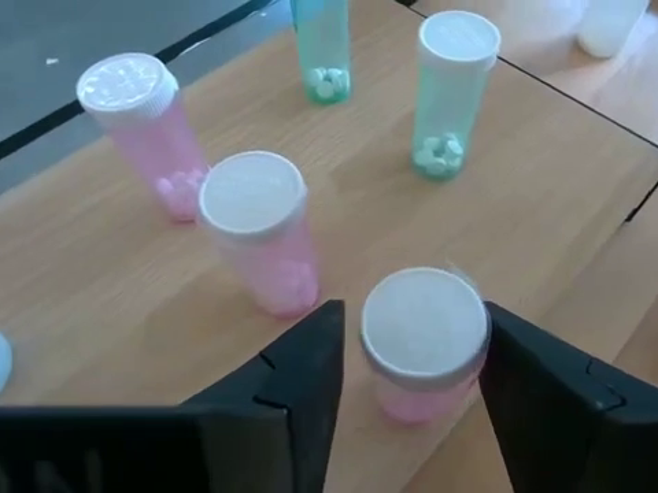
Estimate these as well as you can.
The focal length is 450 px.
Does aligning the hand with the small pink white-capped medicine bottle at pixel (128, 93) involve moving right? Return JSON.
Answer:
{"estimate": false}
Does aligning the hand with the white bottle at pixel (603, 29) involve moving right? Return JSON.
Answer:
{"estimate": true}
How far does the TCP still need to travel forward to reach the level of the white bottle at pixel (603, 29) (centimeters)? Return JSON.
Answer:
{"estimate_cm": 22}
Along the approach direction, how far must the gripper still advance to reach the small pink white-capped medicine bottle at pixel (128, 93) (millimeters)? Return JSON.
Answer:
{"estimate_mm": 42}
